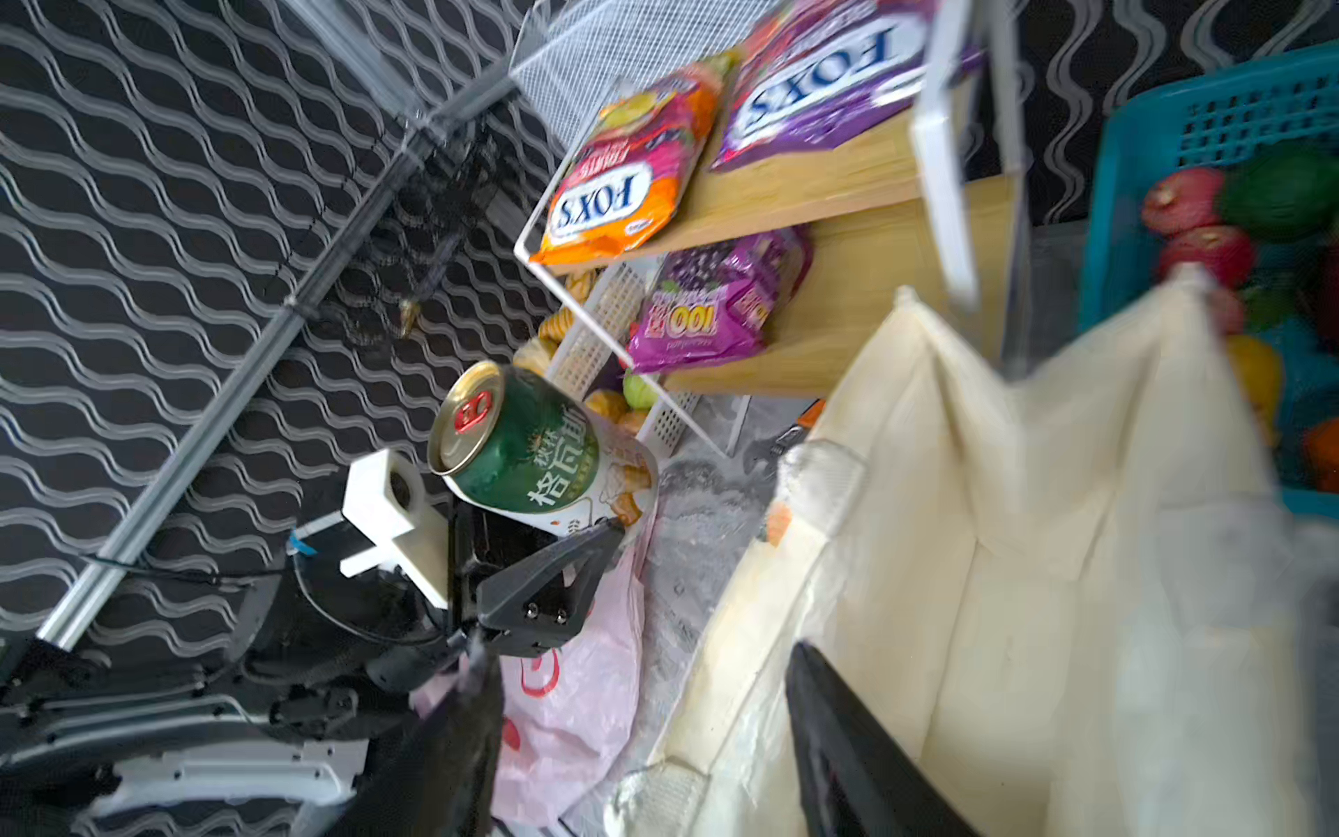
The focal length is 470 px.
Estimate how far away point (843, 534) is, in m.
0.23
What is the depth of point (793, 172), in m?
0.25
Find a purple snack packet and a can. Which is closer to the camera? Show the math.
Purple snack packet: at (708, 303), depth ≈ 40.9 cm
Can: at (527, 455), depth ≈ 23.8 cm
Depths: 23.8 < 40.9
Answer: can
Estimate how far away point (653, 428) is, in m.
0.58
